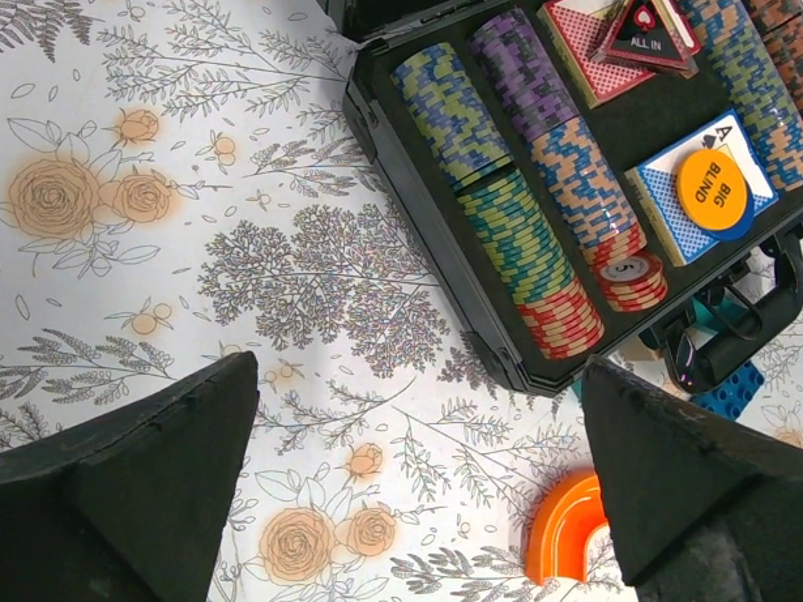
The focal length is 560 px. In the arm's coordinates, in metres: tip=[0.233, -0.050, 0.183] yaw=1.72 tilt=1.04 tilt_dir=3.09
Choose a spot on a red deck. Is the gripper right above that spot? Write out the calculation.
Red deck: at (592, 41)
Spot straight below the gripper: (320, 368)
Offset right in the picture: about 0.143 m
Offset up in the picture: about 0.189 m
Picture right, in the arm's axes = (cos(yaw), sin(yaw)) = (cos(1.72), sin(1.72)) = (-0.149, 0.989)
Picture up, in the arm's axes = (-sin(yaw), cos(yaw)) = (-0.989, -0.149)
Move = offset right * picture right + offset up * picture up = 0.143 * (-0.149, 0.989) + 0.189 * (-0.989, -0.149) = (-0.208, 0.113) m
Goal = tip + move = (0.233, -0.050) + (-0.208, 0.113) = (0.025, 0.063) m
Length of the move = sqrt((-0.208)^2 + 0.113^2) = 0.237 m
Lined up (within 0.02 m)? 0.237 >= 0.02, so no
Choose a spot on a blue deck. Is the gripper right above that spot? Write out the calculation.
Blue deck: at (666, 222)
Spot straight below the gripper: (320, 368)
Offset right in the picture: about 0.188 m
Offset up in the picture: about 0.084 m
Picture right, in the arm's axes = (cos(yaw), sin(yaw)) = (cos(1.72), sin(1.72)) = (-0.149, 0.989)
Picture up, in the arm's axes = (-sin(yaw), cos(yaw)) = (-0.989, -0.149)
Move = offset right * picture right + offset up * picture up = 0.188 * (-0.149, 0.989) + 0.084 * (-0.989, -0.149) = (-0.111, 0.173) m
Goal = tip + move = (0.233, -0.050) + (-0.111, 0.173) = (0.122, 0.123) m
Length of the move = sqrt((-0.111)^2 + 0.173^2) = 0.206 m
Lined up (within 0.02 m)? 0.206 >= 0.02, so no
